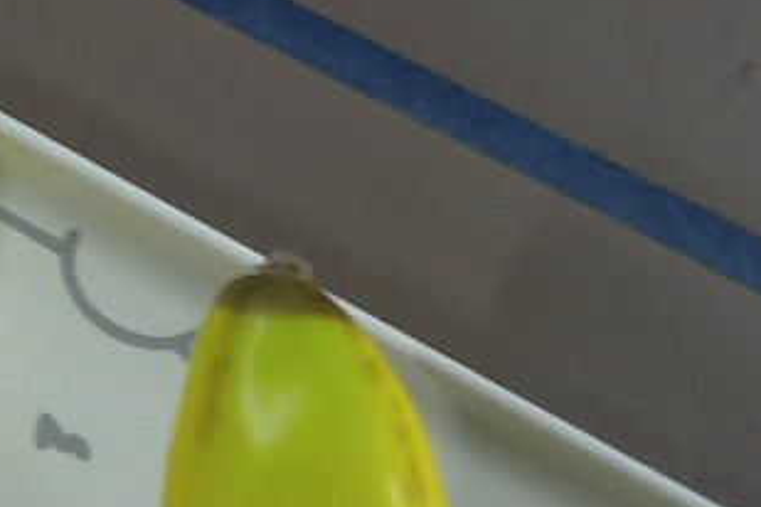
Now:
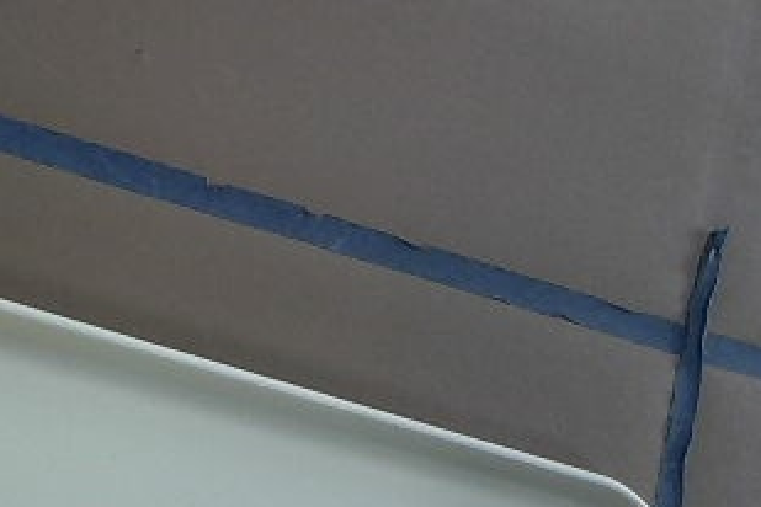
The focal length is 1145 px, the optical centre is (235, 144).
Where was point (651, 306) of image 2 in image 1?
out of view
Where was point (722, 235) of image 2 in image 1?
out of view
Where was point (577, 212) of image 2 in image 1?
out of view
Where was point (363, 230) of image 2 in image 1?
out of view
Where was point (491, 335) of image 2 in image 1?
out of view
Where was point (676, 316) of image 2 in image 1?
out of view
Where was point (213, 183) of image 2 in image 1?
out of view
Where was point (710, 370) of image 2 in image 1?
out of view
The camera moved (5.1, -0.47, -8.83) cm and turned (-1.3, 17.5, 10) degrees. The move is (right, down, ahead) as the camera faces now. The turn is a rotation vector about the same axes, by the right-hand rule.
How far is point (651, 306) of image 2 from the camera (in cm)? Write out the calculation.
Same point in image 1: out of view, so can't triangulate
Estimated depth ≈ 36.3 cm
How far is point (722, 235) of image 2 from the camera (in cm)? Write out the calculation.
Same point in image 1: out of view, so can't triangulate
Estimated depth ≈ 37.5 cm
